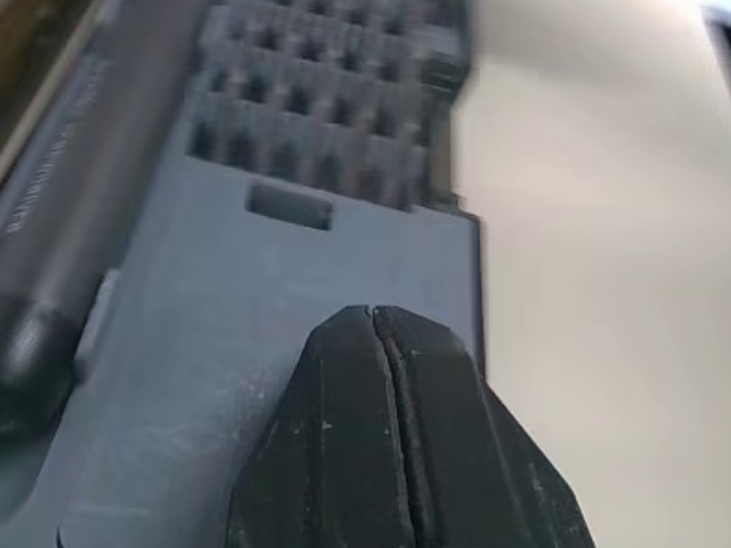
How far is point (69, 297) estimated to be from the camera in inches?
3.81

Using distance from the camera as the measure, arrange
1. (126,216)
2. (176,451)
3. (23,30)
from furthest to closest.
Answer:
1. (23,30)
2. (126,216)
3. (176,451)

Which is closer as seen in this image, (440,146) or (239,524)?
(239,524)

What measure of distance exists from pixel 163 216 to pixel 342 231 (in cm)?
3.2

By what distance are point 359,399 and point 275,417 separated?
11 millimetres

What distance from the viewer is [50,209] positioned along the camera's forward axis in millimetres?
104

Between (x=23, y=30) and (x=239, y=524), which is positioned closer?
(x=239, y=524)

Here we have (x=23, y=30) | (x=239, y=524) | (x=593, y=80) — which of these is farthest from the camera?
(x=593, y=80)

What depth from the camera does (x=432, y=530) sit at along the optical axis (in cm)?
5.8

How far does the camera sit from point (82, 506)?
8.5 centimetres

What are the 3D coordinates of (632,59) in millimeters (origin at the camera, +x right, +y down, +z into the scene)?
(82, -66, 230)

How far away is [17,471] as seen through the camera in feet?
0.272

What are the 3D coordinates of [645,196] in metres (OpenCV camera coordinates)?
(0.069, -0.019, 0.186)

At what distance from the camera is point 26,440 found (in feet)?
0.279

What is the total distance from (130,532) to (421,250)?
0.070 meters

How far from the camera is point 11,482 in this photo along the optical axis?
0.081 meters

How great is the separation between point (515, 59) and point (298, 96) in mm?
87

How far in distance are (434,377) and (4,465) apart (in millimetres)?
53

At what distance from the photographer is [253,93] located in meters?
0.143

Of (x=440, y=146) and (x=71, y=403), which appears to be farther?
(x=440, y=146)

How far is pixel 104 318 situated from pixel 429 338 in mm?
44

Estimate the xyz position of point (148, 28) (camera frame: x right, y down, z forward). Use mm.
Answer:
(-43, -49, 141)

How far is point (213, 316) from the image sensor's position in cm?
10.4
